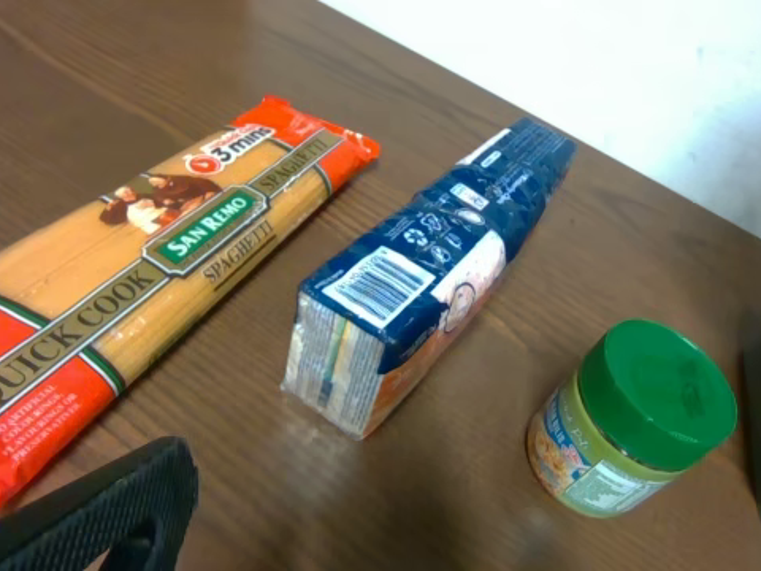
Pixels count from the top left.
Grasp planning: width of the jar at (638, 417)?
6.1 centimeters or so.

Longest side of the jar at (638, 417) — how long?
About 10.0 centimeters.

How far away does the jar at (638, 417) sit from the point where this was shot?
21.1 centimeters from the camera.

